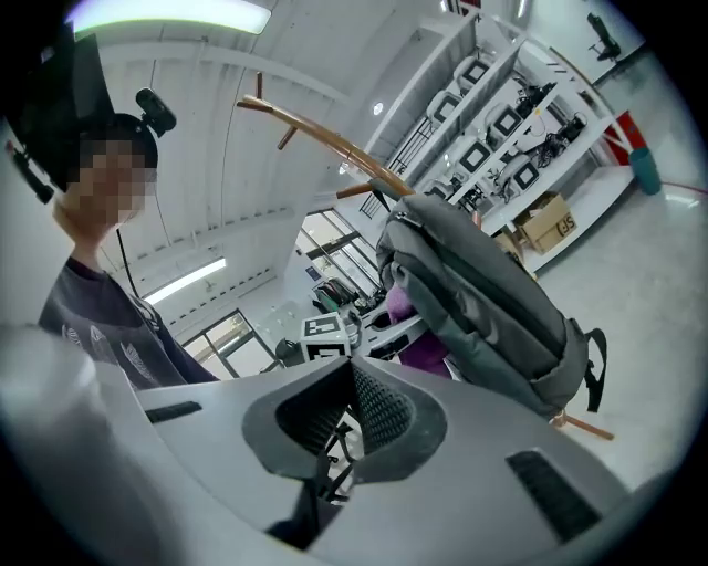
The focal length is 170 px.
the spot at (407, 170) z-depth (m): 1.19
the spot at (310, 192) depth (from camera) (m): 2.59
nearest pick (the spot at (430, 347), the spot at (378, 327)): spot at (430, 347)
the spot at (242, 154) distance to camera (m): 1.38
